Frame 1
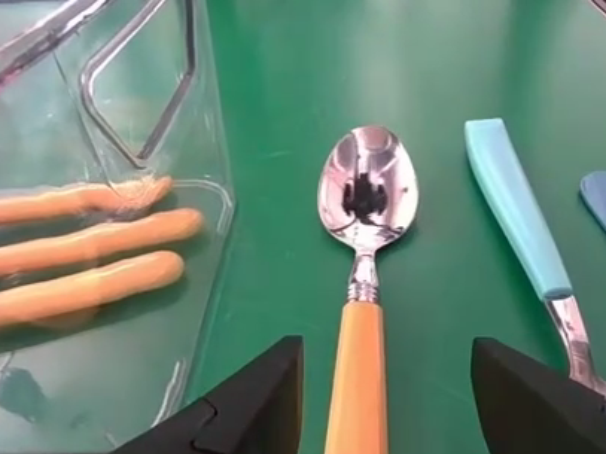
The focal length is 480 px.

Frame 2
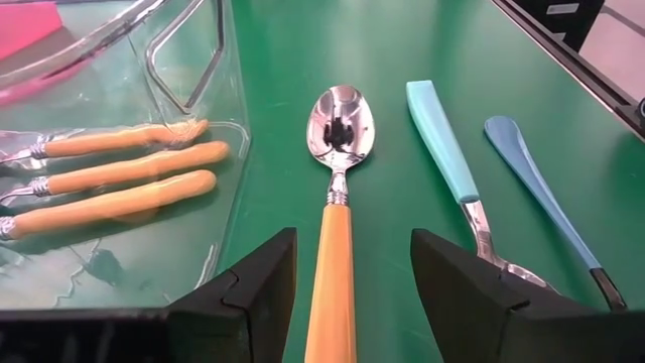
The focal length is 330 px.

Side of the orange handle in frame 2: left.
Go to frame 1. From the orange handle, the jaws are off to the right as seen in the photo.
